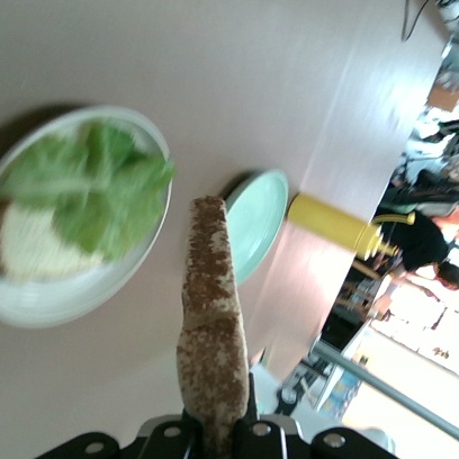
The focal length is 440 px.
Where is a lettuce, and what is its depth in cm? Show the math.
Location: (104, 187)
Edges: (59, 232), (124, 131)
Size in pixels = sqrt((124 - 59)^2 + (232 - 131)^2) = 120 px
True size: about 10.3 cm
Distance from the camera = focal length * true size / size in pixels = 440 * 10.3 / 120 = 37.8 cm
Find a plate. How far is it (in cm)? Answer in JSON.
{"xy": [258, 201], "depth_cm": 69.5}
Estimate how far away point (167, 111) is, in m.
0.437
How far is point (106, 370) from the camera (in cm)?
55.3
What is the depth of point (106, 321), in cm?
50.7
